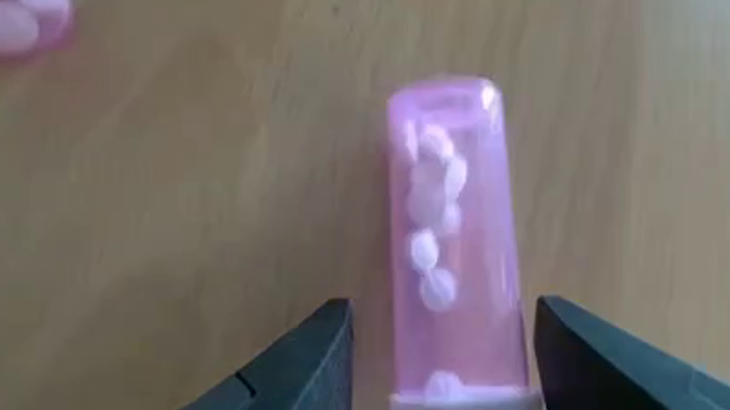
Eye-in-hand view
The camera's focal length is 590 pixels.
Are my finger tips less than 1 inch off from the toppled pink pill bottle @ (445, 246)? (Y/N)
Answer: Y
